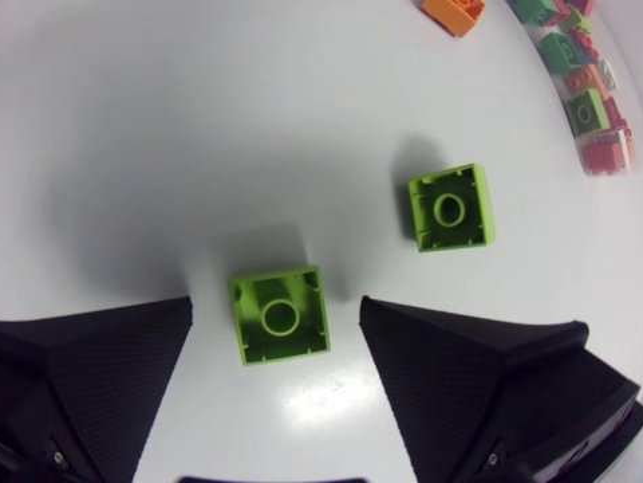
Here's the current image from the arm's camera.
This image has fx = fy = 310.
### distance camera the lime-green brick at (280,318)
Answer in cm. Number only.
10.8

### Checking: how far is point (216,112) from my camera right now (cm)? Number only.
11.7

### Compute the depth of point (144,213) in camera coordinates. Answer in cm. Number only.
11.1

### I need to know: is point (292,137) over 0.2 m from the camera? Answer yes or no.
no

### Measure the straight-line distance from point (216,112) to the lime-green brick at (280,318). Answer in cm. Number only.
9.0

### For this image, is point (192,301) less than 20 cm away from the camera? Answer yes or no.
yes

